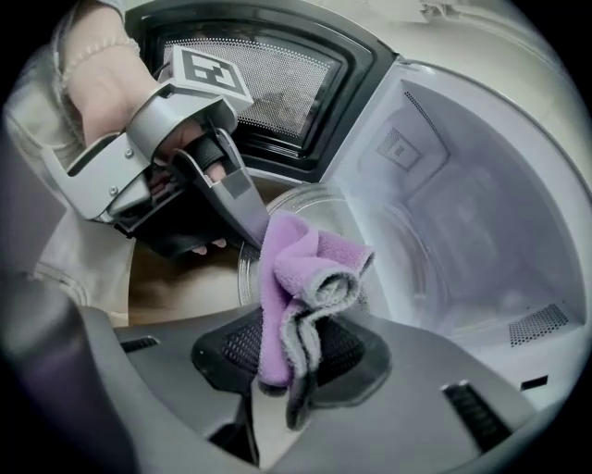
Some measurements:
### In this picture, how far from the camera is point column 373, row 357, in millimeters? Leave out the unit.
44

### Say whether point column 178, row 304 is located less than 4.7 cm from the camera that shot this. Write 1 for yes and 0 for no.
0

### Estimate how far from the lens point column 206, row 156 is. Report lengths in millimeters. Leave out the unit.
78

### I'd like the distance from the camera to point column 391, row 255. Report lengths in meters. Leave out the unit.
0.18

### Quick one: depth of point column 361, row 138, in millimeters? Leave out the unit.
169

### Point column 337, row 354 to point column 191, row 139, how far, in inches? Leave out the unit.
7

